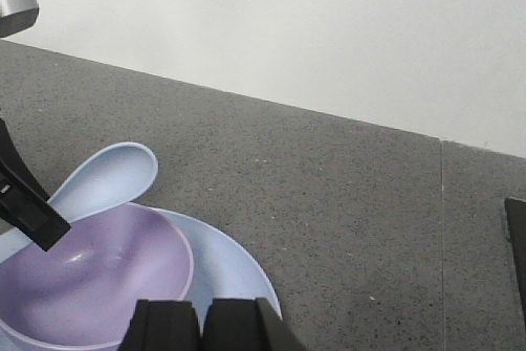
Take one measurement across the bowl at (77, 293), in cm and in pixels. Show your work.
Real size ≈ 13.1 cm
Opposite edges: (4, 331), (185, 238)
Size in pixels = √((185 - 4)² + (331 - 238)²) = 203 px
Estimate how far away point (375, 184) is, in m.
0.55
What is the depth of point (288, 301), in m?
0.41
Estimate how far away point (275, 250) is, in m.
0.45
